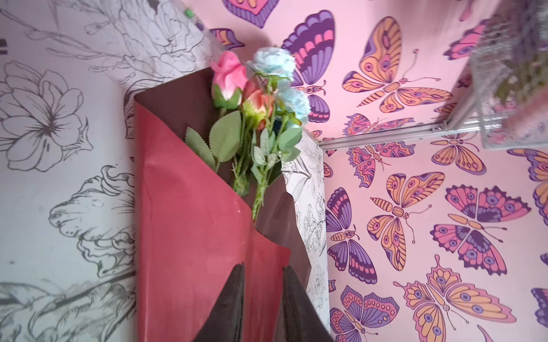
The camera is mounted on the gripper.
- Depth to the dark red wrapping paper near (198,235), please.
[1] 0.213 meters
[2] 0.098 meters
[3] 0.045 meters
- 1
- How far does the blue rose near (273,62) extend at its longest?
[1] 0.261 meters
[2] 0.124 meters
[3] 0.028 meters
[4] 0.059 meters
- 4
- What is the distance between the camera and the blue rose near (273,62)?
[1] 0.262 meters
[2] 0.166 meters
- 1
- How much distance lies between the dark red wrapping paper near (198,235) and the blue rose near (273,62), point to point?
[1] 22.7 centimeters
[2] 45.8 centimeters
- 1
